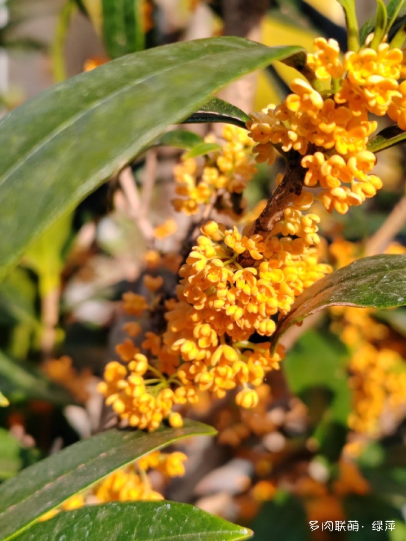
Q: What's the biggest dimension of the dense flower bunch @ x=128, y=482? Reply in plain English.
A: around 0.049m
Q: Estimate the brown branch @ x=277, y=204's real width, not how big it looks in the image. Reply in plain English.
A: The brown branch @ x=277, y=204: about 0.004m.
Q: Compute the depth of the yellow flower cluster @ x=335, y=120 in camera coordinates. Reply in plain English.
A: The depth is 0.164m.
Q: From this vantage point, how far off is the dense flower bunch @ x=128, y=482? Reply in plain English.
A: Its depth is about 0.224m.
